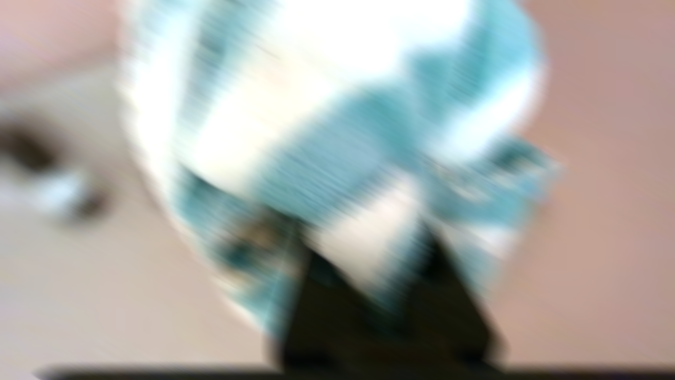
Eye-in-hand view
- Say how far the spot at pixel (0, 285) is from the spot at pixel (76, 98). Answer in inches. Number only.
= 10.9
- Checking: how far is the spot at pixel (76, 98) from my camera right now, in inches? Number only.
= 19.8
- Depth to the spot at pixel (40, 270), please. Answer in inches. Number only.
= 18.0
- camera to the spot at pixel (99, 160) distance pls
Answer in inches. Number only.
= 22.5
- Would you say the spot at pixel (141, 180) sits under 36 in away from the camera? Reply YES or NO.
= YES
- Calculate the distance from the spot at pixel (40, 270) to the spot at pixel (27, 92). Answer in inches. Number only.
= 10.0
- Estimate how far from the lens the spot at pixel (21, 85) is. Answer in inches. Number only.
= 19.0
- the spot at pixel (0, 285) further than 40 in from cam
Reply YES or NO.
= NO
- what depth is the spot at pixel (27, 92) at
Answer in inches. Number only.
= 18.8
